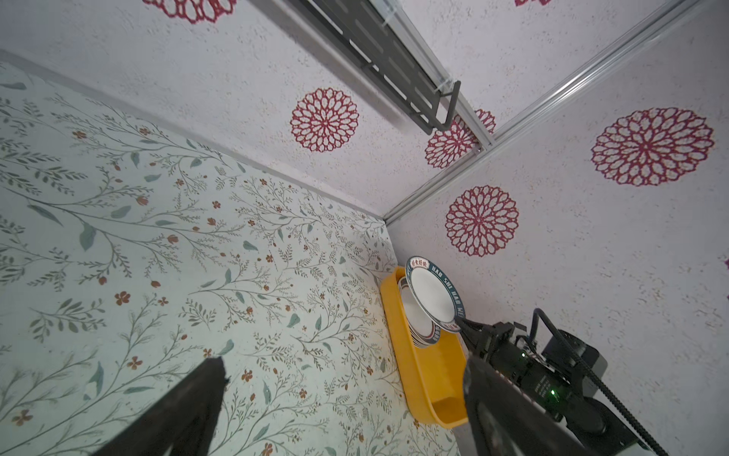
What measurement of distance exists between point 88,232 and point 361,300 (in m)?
0.525

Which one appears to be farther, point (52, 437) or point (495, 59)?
point (495, 59)

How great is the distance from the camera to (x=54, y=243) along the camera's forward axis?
31.4 cm

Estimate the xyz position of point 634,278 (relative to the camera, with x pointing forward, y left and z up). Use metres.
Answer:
(0.528, -0.609, -0.102)

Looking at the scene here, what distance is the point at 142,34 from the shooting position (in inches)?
16.50

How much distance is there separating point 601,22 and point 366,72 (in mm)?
573

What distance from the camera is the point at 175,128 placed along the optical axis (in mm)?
517

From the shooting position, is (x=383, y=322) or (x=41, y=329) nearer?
(x=41, y=329)

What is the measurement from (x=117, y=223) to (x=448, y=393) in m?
0.825

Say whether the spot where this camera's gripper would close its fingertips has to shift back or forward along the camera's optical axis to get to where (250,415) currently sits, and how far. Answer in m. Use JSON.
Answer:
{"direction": "forward", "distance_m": 0.271}

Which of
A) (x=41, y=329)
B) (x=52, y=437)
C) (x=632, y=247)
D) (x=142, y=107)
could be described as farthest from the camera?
(x=632, y=247)

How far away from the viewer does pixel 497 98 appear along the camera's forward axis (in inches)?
26.28

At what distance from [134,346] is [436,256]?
795 millimetres

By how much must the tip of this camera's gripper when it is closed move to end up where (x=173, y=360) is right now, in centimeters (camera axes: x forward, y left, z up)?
(24.4, 22.3, -11.7)

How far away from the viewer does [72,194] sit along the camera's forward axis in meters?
0.351

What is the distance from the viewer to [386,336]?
2.128 ft

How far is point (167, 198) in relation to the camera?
0.438 metres

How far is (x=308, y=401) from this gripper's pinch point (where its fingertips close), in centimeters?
41.2

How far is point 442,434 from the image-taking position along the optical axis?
612 millimetres

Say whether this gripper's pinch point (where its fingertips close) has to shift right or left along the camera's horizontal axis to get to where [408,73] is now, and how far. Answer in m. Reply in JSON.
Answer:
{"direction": "right", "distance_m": 0.129}

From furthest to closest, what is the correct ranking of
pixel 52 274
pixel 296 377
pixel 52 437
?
pixel 296 377
pixel 52 274
pixel 52 437

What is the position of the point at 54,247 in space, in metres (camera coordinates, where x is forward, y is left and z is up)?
(0.312, 0.356, -0.024)

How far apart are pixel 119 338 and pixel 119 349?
1.2cm

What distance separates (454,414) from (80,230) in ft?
2.571

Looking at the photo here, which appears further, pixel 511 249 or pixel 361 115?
pixel 511 249

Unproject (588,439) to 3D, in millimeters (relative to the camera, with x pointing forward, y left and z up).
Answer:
(345, -335, -271)

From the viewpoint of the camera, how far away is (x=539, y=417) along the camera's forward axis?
0.203 feet
